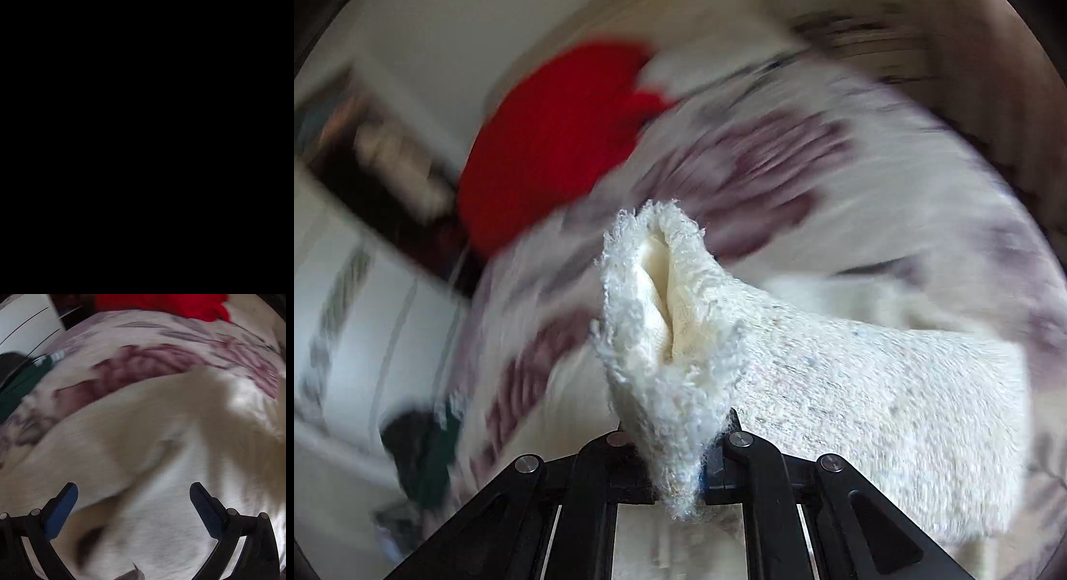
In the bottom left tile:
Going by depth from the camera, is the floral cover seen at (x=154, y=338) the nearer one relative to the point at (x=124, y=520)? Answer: No.
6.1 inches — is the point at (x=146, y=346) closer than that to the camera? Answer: No.
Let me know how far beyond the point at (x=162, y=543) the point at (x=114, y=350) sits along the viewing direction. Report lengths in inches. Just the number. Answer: 7.8
